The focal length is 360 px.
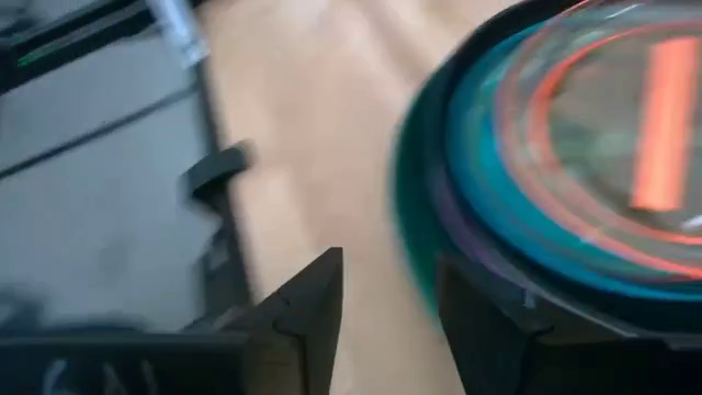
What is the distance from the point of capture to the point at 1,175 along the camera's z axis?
38.5 centimetres

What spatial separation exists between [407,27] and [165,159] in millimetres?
247

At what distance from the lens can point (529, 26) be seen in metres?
0.188

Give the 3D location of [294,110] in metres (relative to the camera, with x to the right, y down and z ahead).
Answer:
(-0.048, -0.075, 0.295)

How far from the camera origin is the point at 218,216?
0.889 ft

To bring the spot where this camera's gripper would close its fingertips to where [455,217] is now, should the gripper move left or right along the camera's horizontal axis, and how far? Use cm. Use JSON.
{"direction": "right", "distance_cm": 3.7}

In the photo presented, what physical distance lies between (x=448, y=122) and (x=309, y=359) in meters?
0.148

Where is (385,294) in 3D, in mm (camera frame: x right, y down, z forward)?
(20, 57, 215)

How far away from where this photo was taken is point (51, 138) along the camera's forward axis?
15.17 inches

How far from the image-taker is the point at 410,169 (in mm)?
178

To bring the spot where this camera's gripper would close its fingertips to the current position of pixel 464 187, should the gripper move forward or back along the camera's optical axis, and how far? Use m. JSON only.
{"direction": "forward", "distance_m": 0.057}

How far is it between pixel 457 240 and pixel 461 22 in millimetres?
220

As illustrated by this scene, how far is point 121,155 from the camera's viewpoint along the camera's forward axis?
13.63 inches

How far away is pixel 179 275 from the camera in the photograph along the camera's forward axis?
0.268 meters

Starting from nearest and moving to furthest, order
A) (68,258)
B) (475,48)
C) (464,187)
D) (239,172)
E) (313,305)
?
(313,305) < (464,187) < (475,48) < (239,172) < (68,258)

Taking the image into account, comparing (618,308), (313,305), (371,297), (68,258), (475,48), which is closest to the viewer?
(313,305)

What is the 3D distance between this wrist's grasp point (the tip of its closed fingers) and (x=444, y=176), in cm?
7.7

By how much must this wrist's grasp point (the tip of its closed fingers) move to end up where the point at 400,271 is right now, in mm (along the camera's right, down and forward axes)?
(20, 25, 110)

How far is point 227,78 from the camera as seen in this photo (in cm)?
33.5

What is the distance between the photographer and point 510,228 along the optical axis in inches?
6.02

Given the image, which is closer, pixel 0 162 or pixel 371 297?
pixel 371 297

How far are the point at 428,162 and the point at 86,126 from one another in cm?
38.5

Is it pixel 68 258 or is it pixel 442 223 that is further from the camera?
pixel 68 258

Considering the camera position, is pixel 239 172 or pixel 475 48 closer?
pixel 475 48

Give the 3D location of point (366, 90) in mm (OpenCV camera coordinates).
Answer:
(12, -88, 286)

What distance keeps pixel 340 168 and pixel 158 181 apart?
174mm

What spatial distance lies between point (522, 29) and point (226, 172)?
0.221 metres
